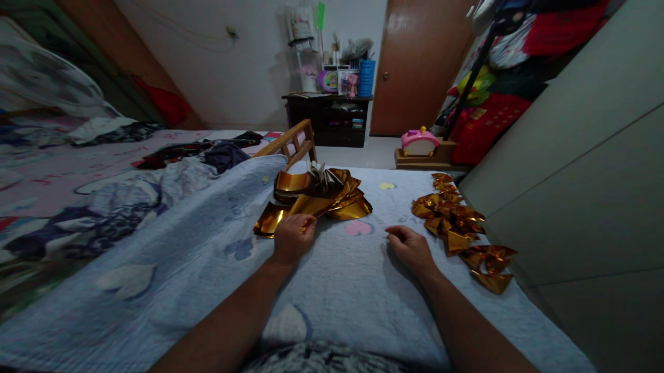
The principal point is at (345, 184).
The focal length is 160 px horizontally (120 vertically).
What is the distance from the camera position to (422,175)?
0.63 m

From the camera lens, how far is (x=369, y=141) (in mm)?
2473

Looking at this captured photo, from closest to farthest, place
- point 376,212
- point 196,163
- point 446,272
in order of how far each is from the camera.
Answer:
point 446,272 < point 376,212 < point 196,163

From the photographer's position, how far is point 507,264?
1.088ft

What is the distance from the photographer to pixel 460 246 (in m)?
0.36

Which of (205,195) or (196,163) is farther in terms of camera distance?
(196,163)

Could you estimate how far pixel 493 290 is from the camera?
0.30 meters

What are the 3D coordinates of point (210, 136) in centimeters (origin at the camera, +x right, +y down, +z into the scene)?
(-94.7, -44.7, 112.7)

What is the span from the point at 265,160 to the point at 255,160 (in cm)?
4.6

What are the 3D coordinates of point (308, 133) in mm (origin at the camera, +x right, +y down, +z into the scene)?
(-265, -483, 1152)

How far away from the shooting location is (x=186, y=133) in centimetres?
127.3

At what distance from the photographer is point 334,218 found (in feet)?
1.47

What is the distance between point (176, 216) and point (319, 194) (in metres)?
0.32

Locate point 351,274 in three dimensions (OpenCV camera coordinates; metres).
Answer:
(0.012, 0.245, 0.328)

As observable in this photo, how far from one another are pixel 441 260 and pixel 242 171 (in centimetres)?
63.8

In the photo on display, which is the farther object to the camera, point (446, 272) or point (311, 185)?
point (311, 185)

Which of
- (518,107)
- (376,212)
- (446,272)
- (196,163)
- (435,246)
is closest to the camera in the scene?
(446,272)

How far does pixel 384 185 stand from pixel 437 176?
8.68 inches

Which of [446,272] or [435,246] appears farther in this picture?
[435,246]

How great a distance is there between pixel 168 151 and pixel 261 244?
0.90 metres

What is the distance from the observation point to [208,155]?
57.9 centimetres

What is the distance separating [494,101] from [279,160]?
3.842 feet

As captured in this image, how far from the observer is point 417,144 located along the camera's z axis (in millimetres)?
1117
